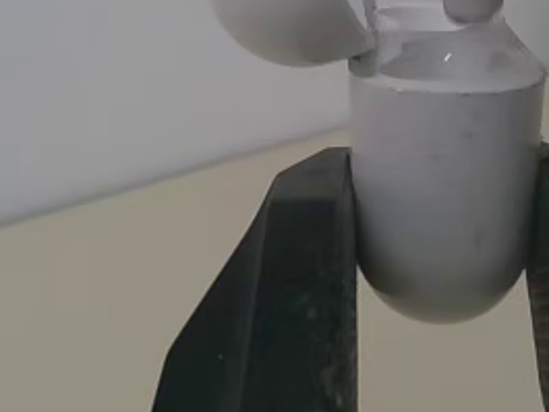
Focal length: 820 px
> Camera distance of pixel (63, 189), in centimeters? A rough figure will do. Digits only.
64
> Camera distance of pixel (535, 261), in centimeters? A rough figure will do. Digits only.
9
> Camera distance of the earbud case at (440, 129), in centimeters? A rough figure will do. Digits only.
8
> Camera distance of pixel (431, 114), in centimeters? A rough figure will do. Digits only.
8
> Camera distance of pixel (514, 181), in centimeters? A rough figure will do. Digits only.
8
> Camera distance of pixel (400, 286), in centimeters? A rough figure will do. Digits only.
9
